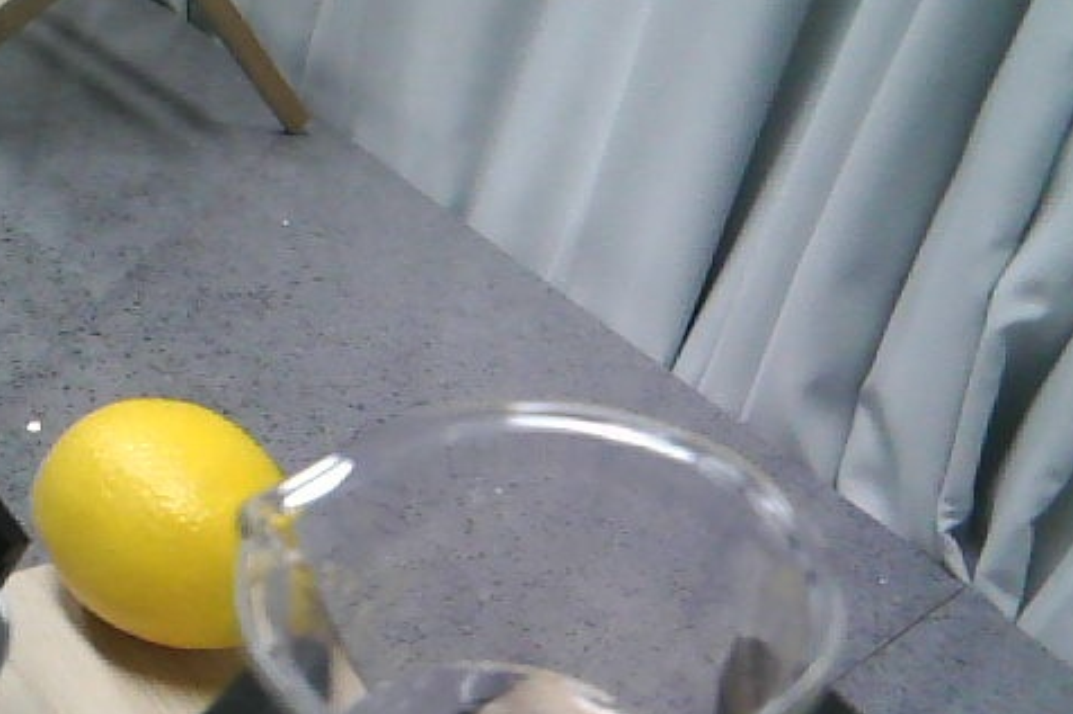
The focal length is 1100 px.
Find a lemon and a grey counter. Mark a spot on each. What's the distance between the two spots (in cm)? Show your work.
Lemon: at (158, 516), depth ≈ 29.5 cm
Grey counter: at (260, 262), depth ≈ 59.9 cm
Difference across the image ≈ 12.2 cm
Depth difference = 59.9 − 29.5 = 30.4 cm
Distance = √(difference across the image² + depth difference²) = √(12.2² + 30.4²) = 32.8 cm
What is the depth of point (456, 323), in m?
0.618
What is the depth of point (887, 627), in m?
0.503
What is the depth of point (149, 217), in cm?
60.2
